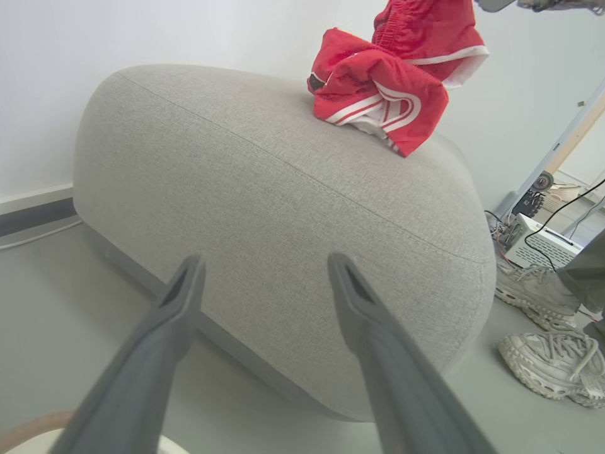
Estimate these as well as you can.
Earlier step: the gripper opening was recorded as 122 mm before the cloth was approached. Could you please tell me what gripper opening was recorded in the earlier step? 122 mm
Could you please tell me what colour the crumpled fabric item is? The crumpled fabric item is red with white parts.
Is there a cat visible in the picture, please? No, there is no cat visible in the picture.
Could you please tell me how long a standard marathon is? About 42.2 kilometres
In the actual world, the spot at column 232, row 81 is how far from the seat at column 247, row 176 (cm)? 19
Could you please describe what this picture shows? The picture shows a rounded grey upholstered piece of furniture with a red and white fabric item on top, two gripper fingers in the foreground, and a person's shoes on the grey floor at the right.
